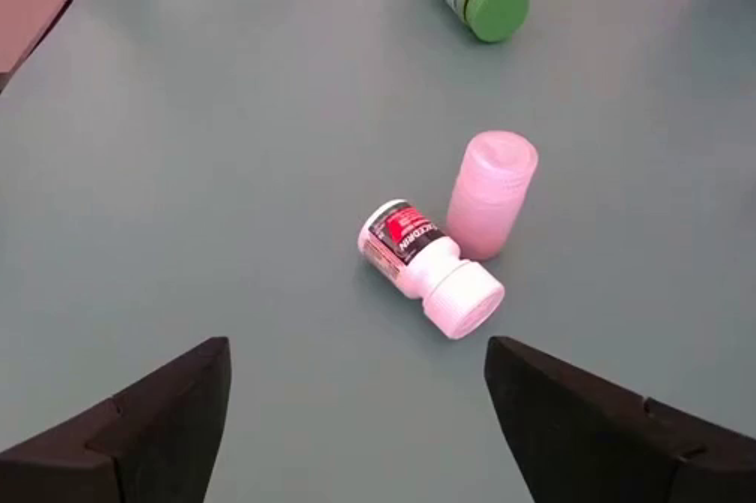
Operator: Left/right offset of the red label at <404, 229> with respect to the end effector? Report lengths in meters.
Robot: To be in line with the red label at <404, 229>, the fingertips should slide 0.033 m right.
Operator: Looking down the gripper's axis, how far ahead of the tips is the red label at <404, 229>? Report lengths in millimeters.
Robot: The forward distance from the fingertips along the gripper's pointing direction to the red label at <404, 229> is 122 mm.
